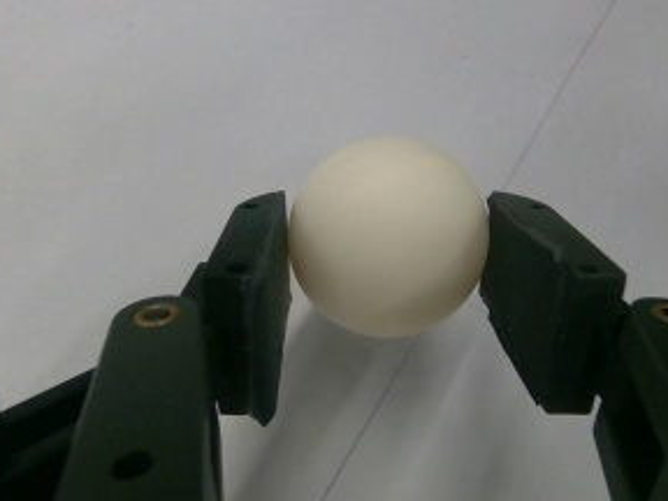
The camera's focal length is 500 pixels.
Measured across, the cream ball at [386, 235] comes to 0.035 meters.
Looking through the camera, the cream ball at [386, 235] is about 0.077 meters away.
